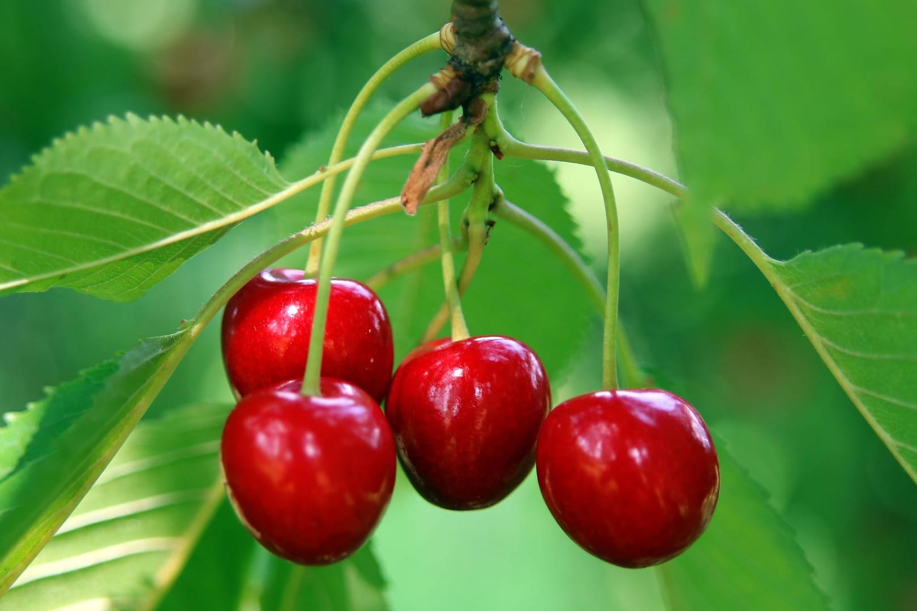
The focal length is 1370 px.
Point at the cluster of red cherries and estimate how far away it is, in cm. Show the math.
Position in the image: (441, 433)
Edge pixels: (236, 393), (716, 488)
Size in pixels = sqrt((716 - 236)**2 + (488 - 393)**2) = 489 px
Physical size ~ 6.1 cm
Depth = focal length * physical size / size in pixels = 1370 * 6.1 / 489 = 17.1 cm
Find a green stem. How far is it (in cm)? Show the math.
Position in the image: (612, 217)
Edge pixels: (540, 66), (615, 387)
Size in pixels = sqrt((615 - 540)**2 + (387 - 66)**2) = 330 px
Physical size ~ 4.3 cm
Depth = focal length * physical size / size in pixels = 1370 * 4.3 / 330 = 17.9 cm
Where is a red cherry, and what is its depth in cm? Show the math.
Position in the image: (308, 469)
Edge pixels: (285, 384), (335, 560)
Size in pixels = sqrt((335 - 285)**2 + (560 - 384)**2) = 183 px
Physical size ~ 2.1 cm
Depth = focal length * physical size / size in pixels = 1370 * 2.1 / 183 = 15.7 cm
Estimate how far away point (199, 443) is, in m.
0.232
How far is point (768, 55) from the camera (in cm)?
13.2
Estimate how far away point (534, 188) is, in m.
0.233
